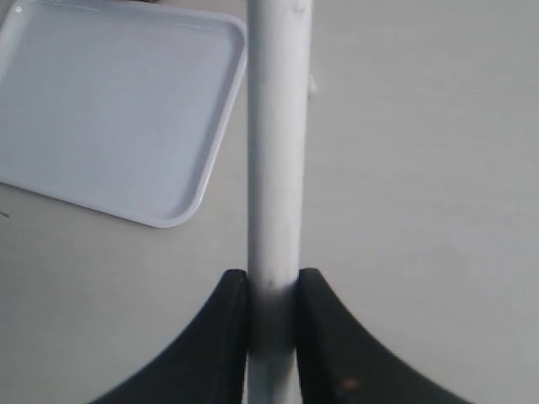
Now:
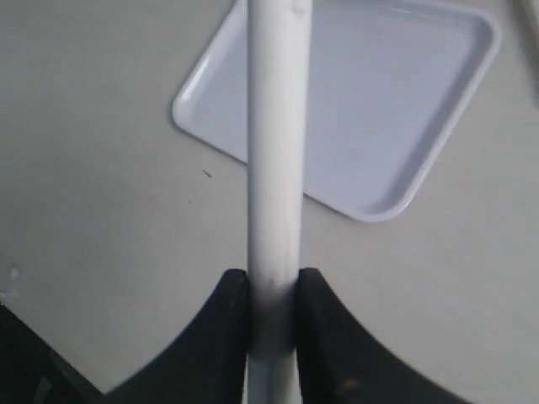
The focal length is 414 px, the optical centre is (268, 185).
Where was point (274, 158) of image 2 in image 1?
moved
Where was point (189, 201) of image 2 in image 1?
out of view
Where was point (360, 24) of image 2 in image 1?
[132, 38]
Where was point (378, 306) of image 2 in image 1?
[190, 301]
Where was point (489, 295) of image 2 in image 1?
hidden
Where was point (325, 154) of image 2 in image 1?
[120, 169]
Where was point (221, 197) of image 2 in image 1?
[22, 235]
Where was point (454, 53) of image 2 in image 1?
[217, 57]
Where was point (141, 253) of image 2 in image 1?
out of view
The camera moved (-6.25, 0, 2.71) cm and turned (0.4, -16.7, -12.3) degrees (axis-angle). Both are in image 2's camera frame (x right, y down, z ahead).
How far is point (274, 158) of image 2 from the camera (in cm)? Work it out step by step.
Same point in image 1: it moved, so can't triangulate
Estimated depth ≈ 9.4 cm
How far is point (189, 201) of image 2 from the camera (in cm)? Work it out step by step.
Same point in image 1: out of view, so can't triangulate
Estimated depth ≈ 40.0 cm
